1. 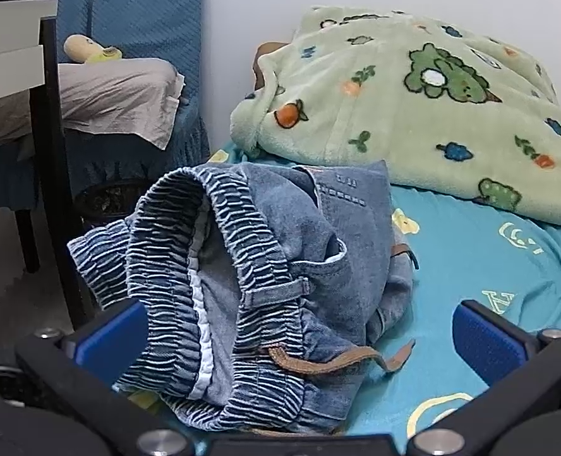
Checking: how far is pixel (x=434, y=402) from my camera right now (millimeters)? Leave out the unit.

333

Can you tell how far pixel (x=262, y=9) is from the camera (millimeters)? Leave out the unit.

1252

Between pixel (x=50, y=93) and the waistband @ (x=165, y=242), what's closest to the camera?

waistband @ (x=165, y=242)

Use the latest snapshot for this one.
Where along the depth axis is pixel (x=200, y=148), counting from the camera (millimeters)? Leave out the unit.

1294

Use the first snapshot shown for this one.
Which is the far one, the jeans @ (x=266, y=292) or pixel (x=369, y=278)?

pixel (x=369, y=278)

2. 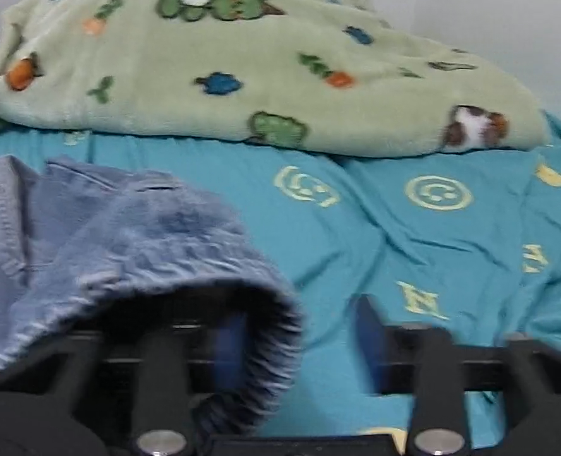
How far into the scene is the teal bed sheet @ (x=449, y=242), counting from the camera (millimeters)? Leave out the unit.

442

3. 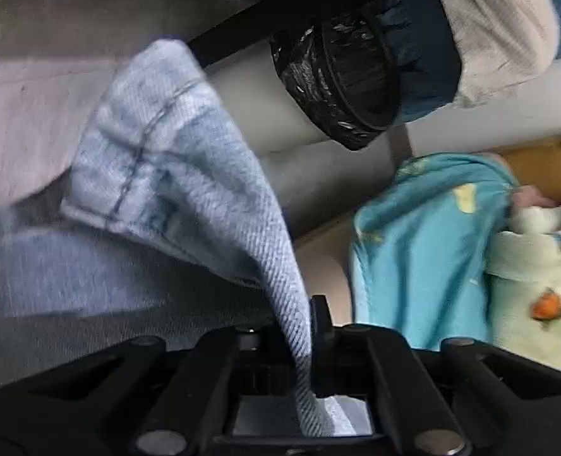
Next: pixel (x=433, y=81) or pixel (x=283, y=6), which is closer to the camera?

pixel (x=283, y=6)

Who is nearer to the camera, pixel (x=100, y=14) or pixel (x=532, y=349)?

pixel (x=532, y=349)

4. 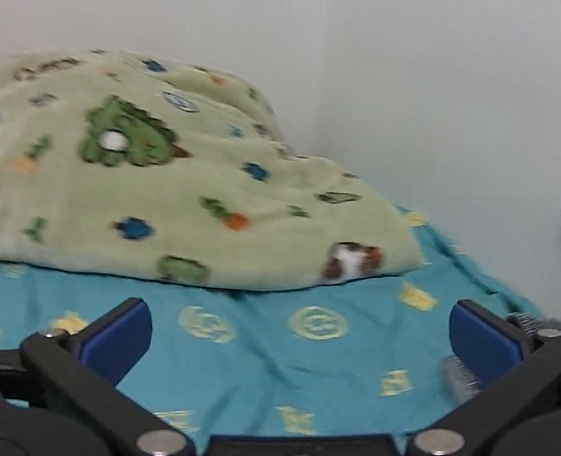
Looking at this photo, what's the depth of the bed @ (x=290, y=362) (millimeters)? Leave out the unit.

583

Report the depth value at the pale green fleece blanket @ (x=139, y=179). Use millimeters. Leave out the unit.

738

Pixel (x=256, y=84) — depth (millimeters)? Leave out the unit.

1339

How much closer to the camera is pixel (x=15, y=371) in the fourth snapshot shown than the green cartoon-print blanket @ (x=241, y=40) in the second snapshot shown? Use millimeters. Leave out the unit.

530

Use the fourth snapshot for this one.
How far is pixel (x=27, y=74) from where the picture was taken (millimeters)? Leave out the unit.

946

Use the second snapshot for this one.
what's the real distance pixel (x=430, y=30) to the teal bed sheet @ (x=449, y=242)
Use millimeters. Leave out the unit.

948

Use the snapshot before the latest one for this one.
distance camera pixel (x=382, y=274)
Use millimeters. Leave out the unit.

435

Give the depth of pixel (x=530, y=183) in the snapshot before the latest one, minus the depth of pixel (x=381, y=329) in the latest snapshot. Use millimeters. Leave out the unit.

227

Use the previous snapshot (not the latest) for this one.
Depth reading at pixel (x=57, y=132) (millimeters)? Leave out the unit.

561

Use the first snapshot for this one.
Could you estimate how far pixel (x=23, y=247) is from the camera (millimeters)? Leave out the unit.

1143

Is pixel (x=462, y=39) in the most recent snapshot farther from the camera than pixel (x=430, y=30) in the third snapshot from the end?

no

